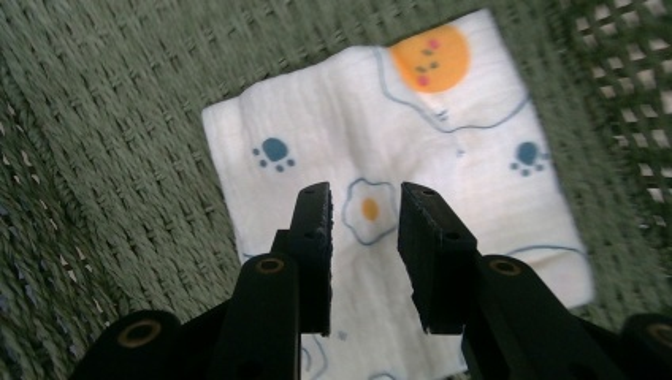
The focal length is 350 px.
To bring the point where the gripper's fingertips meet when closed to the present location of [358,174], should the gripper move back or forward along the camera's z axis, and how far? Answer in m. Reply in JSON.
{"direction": "forward", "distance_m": 0.039}

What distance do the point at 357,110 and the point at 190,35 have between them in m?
0.09

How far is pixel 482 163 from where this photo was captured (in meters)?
0.15

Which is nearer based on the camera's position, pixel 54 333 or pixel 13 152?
pixel 54 333

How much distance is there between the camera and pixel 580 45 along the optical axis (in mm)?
157

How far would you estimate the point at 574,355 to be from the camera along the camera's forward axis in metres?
0.05

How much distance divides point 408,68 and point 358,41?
30 mm

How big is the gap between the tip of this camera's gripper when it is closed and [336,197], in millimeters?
43

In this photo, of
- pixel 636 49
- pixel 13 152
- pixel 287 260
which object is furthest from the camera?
pixel 13 152

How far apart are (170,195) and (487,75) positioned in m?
0.16

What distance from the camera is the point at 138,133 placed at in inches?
6.68

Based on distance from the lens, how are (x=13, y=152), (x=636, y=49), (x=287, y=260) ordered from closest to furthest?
(x=287, y=260)
(x=636, y=49)
(x=13, y=152)

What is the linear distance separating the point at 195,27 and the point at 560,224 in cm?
19.6

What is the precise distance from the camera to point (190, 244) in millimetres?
172

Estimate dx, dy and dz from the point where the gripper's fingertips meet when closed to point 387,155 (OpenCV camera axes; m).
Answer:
(0.013, -0.022, 0.036)

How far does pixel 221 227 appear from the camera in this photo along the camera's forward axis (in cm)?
17.2

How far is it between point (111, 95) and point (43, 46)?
0.04 m

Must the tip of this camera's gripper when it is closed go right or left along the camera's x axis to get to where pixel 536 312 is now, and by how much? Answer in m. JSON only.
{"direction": "right", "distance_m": 0.025}

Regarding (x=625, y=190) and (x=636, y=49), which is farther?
(x=625, y=190)

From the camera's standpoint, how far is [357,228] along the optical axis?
0.16 m

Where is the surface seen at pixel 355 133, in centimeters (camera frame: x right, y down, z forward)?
(0.8, -2.4, 14.8)

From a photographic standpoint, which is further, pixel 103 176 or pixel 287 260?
pixel 103 176

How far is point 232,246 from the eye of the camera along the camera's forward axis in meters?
0.17

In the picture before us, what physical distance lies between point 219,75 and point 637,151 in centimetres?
19.8

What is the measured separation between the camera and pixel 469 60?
153 millimetres

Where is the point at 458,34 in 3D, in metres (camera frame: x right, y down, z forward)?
(0.055, -0.070, 0.154)

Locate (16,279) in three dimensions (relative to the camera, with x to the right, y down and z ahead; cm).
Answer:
(-12.3, 3.4, 13.1)
